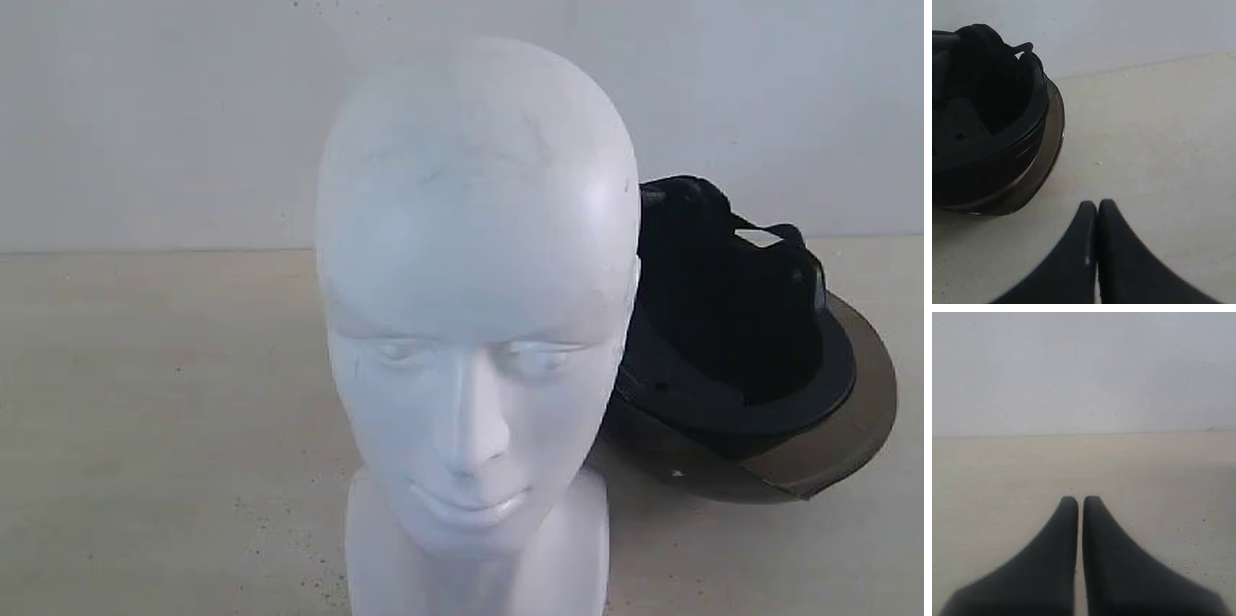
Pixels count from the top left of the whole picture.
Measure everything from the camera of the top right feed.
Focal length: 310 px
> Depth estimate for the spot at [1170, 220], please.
0.329m
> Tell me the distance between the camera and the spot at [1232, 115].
0.486m
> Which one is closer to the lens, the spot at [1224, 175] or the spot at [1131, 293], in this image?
the spot at [1131, 293]
